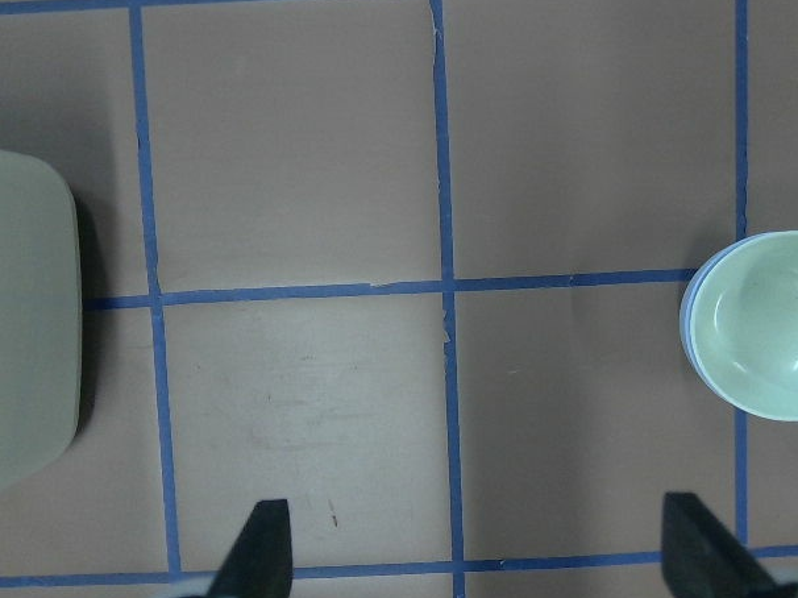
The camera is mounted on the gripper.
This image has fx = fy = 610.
How much further along its pointing direction must the tool tip go to reach the level of the green bowl at column 761, row 304? A rough figure will do.
~336mm

To center the green bowl at column 761, row 304 on the gripper's axis, what sideways and vertical motion is required? A rough figure will do.
right: 256mm, up: 9mm

